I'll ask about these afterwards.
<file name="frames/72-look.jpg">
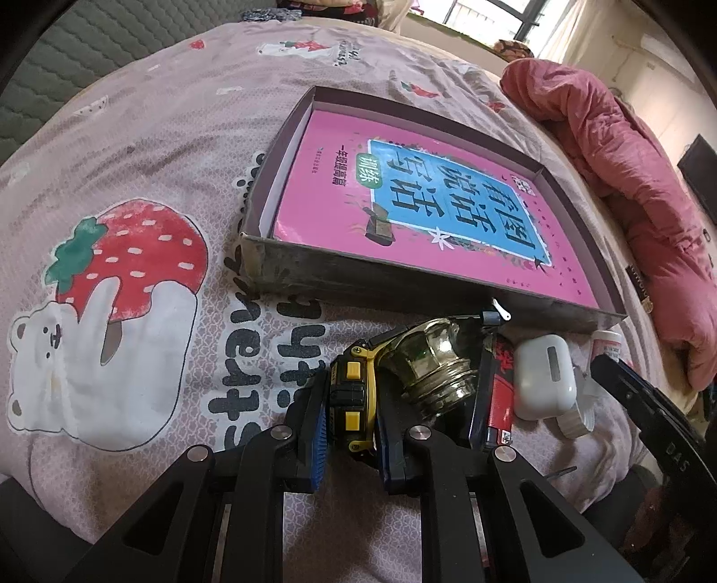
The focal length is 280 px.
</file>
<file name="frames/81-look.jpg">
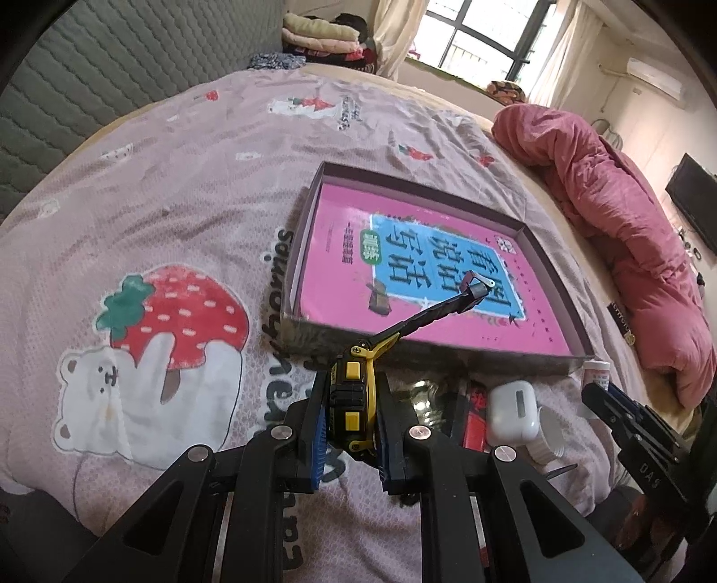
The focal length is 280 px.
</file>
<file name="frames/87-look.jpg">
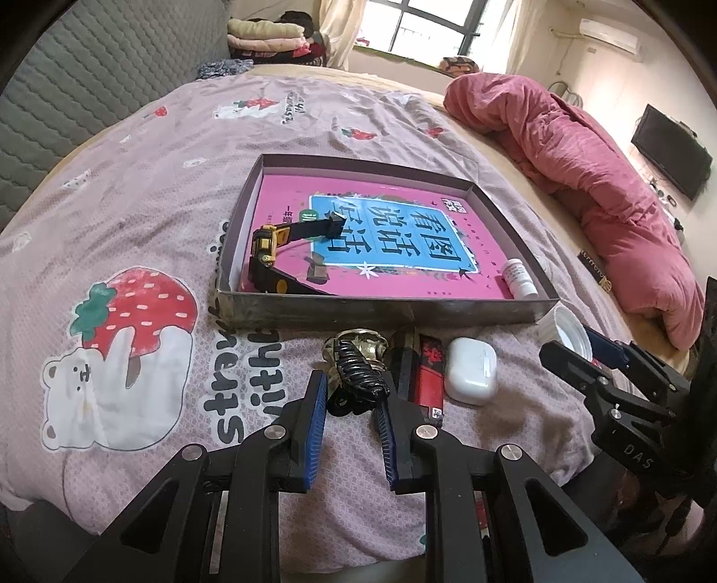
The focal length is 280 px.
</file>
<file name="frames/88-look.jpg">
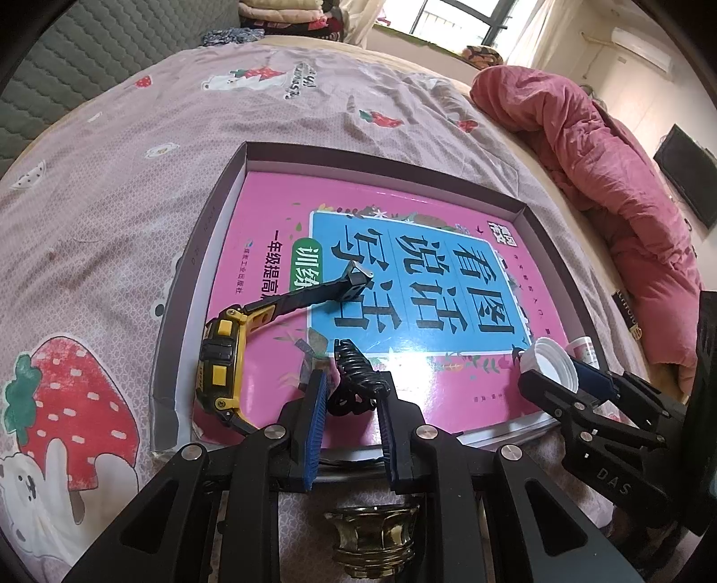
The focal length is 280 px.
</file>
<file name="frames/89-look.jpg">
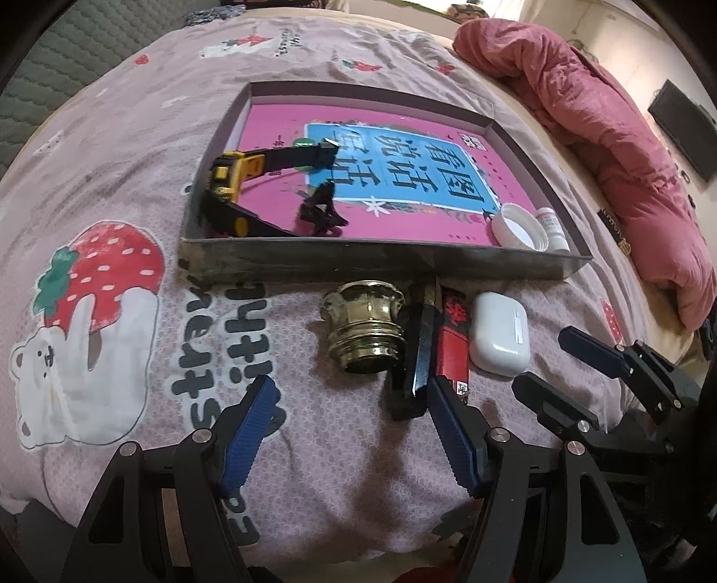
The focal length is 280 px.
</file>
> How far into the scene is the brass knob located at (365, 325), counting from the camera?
About 12.1 cm
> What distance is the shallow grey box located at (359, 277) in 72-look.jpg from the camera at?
About 12.0 cm
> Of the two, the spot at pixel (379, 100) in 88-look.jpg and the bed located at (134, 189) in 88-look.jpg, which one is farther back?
The spot at pixel (379, 100) in 88-look.jpg
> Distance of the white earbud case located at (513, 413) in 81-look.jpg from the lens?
About 17.1 cm
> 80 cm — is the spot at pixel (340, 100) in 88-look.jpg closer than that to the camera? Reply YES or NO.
YES
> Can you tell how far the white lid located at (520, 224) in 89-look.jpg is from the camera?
About 20.0 cm
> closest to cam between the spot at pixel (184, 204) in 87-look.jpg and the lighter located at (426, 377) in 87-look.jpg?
The lighter located at (426, 377) in 87-look.jpg
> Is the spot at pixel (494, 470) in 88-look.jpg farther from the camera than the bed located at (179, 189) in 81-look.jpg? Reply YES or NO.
NO
